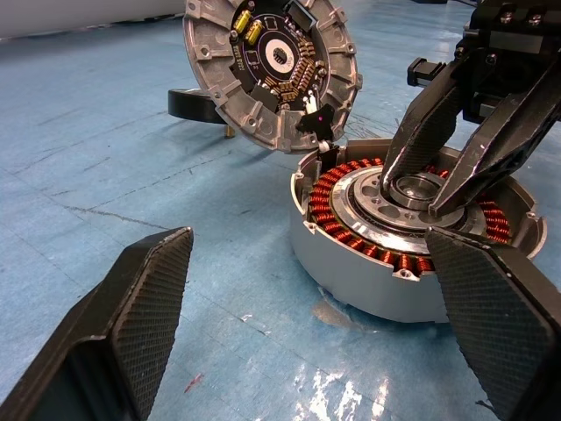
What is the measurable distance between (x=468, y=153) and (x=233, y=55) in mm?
98

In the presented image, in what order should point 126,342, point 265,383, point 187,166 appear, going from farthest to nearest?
point 187,166
point 265,383
point 126,342

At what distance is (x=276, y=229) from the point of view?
0.156 m

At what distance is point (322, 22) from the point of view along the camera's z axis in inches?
6.13

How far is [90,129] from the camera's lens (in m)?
0.233

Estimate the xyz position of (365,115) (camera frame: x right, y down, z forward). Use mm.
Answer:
(66, -76, 263)

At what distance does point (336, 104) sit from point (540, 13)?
0.083 m

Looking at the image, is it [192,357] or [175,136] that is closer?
[192,357]

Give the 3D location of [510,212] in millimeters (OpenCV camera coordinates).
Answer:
(90, -1, 133)

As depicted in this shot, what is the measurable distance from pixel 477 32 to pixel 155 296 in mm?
162

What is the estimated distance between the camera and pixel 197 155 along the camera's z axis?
0.207m

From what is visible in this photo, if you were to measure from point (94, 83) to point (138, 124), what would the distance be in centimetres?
10.9

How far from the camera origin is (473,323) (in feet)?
0.256

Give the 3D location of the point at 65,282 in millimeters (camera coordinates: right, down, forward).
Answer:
(-81, 26, 129)

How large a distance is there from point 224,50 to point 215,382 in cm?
12.0

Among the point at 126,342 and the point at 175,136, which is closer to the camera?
the point at 126,342

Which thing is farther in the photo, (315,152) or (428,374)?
(315,152)

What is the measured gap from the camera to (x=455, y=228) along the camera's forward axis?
0.410 ft

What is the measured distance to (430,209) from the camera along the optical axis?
125 millimetres

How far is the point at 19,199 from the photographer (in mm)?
168

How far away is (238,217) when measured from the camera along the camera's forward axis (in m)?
0.162

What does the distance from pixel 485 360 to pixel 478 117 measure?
0.400ft

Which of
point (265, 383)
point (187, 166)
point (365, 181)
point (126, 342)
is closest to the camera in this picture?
point (126, 342)
